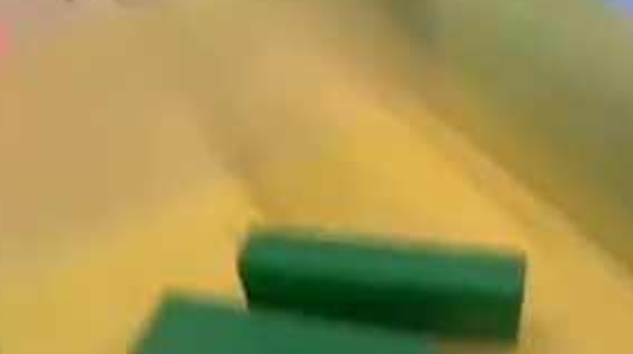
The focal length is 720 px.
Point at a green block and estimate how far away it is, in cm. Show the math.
Location: (417, 286)
Endpoints: (239, 268), (523, 297)
Size in pixels = sqrt((523 - 239)**2 + (297 - 268)**2) = 285 px
Physical size ~ 7.3 cm
Depth = focal length * physical size / size in pixels = 720 * 7.3 / 285 = 18.4 cm
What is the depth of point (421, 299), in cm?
18.2
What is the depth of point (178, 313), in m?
0.18
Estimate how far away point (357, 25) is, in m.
0.26
